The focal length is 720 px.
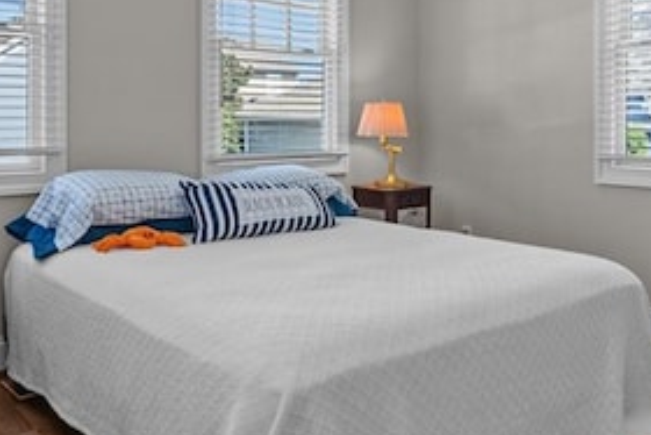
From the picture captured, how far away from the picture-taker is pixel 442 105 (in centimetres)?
486

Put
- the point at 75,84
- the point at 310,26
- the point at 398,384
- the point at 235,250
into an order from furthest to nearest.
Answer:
1. the point at 310,26
2. the point at 75,84
3. the point at 235,250
4. the point at 398,384

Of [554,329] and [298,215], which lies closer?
[554,329]

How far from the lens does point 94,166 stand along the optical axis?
3606mm

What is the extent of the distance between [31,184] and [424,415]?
2.31 meters

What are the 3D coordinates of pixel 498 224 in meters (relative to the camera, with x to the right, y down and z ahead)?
(1.10, 0.03, 4.55)

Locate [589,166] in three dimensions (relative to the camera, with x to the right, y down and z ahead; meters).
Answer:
(1.50, -0.30, 4.03)

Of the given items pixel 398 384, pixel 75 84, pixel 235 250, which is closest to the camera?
pixel 398 384

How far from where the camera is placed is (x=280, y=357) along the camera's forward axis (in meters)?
1.74

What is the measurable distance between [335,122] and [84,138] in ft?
5.39

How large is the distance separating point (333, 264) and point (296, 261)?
0.50 ft

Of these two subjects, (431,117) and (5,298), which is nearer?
(5,298)

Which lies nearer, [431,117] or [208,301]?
[208,301]

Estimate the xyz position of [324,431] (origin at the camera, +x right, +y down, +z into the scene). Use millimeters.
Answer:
(0, 477, 1689)

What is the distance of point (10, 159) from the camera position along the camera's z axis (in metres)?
3.37

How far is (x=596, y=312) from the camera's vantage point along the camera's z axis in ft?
7.87

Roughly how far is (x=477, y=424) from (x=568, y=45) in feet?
9.01

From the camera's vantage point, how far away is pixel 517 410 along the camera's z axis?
215cm

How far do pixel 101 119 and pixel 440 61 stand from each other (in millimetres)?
2350

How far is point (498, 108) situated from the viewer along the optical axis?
4.48m

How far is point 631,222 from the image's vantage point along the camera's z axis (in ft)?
12.7

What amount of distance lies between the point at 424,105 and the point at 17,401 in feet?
10.3

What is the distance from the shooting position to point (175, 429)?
1.96 m
